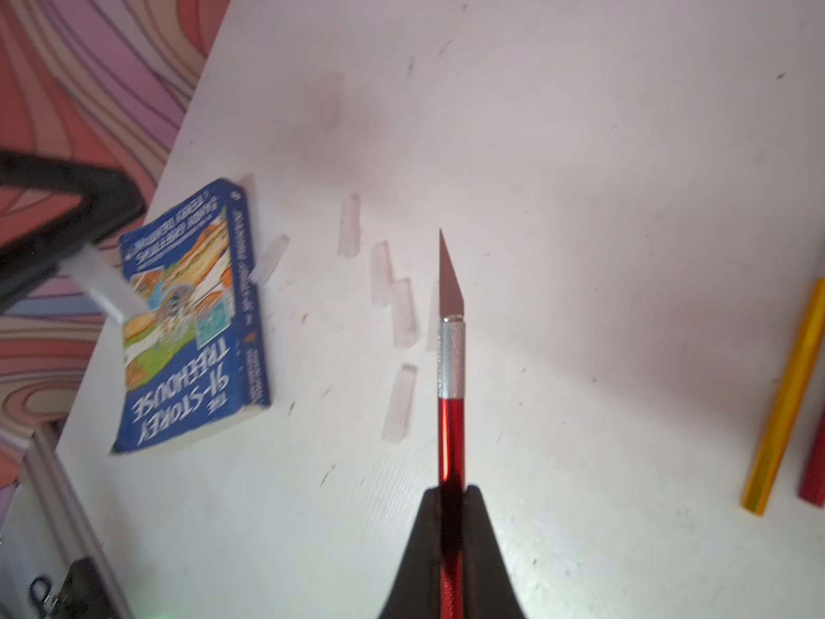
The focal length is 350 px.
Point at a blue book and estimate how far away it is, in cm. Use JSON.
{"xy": [192, 344], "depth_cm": 28.3}
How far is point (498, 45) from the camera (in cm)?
23.8
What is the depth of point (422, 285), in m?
0.23
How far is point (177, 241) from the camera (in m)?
0.32
